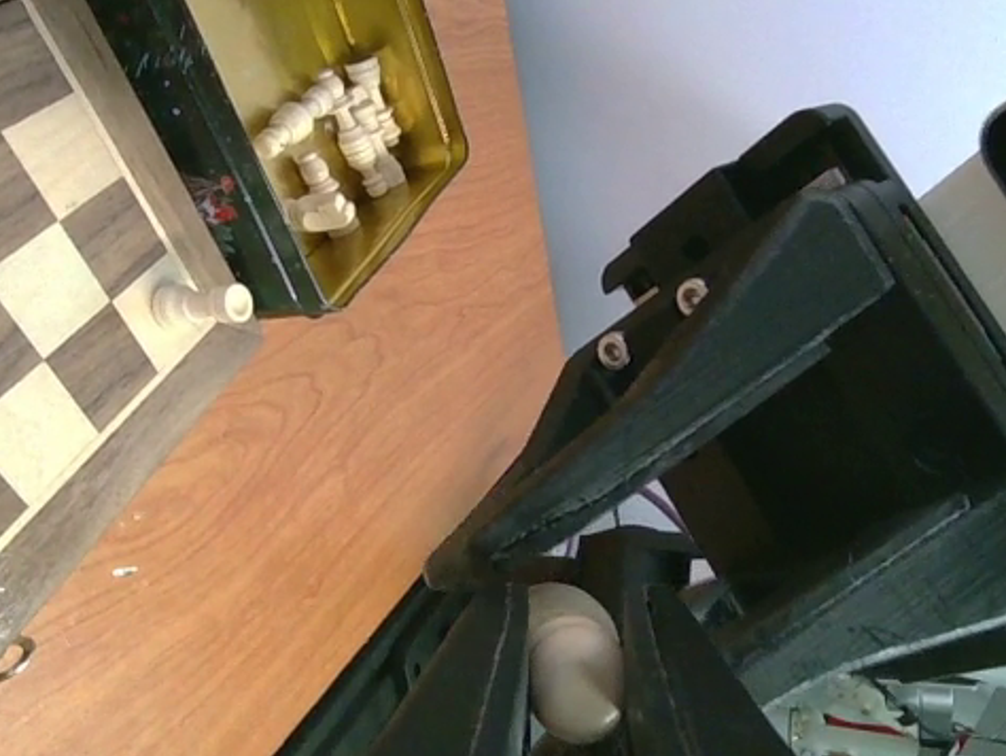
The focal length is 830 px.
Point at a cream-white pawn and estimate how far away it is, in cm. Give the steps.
Position in the image: (179, 304)
Edges: (151, 304), (253, 304)
Size in the image = 253 - 151 = 102 px
True size ≈ 3.4 cm
Distance = focal length · true size / size in the image = 830 · 3.4 / 102 = 27.7 cm
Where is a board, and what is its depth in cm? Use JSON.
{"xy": [43, 204], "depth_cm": 24.5}
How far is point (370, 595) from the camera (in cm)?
43.4
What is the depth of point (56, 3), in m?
0.253
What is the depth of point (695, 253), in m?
0.168
